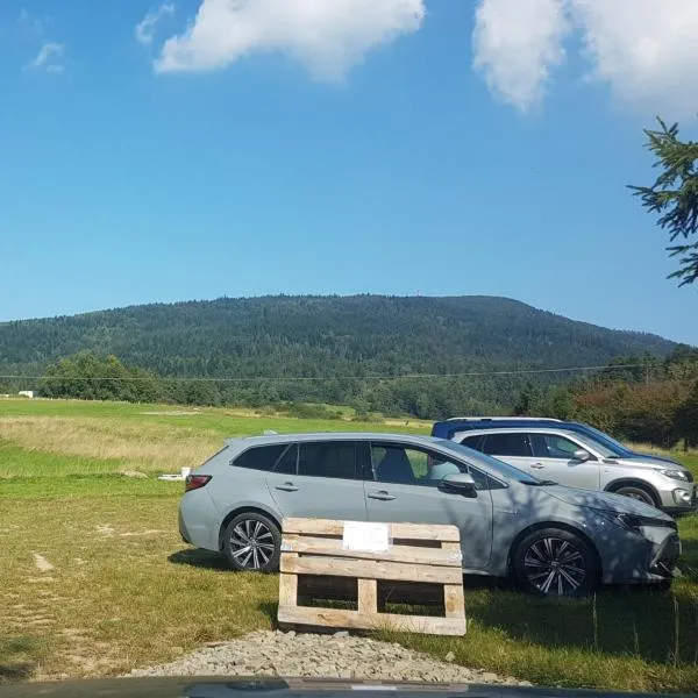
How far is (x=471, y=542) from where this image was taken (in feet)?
29.2

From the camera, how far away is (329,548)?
747 cm

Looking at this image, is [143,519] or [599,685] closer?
[599,685]

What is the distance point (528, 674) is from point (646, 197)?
911cm

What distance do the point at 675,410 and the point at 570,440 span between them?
45.3 meters

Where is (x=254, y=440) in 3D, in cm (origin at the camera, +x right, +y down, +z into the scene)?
(-114, 110, 1042)

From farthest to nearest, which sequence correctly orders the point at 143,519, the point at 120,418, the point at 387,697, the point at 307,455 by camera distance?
the point at 120,418, the point at 143,519, the point at 307,455, the point at 387,697

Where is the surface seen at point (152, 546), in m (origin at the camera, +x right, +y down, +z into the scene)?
(-2.81, 2.82, 12.41)

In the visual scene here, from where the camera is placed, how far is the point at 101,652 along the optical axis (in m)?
6.68

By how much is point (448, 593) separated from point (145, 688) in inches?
151

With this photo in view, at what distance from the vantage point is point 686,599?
8.27 m

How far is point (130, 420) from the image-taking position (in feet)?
215

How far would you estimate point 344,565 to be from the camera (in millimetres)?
7375

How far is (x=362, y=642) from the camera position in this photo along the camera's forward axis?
22.0ft

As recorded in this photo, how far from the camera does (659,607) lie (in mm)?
7965

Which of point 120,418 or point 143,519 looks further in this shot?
point 120,418

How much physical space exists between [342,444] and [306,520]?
2.35 metres

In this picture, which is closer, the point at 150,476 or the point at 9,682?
the point at 9,682

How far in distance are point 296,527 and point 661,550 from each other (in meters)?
3.66

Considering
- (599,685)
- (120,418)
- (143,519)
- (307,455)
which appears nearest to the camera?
(599,685)

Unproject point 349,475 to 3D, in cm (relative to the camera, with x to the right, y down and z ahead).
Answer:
(1, 141, 971)

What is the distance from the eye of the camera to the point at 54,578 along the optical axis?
9820 mm

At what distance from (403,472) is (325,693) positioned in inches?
239
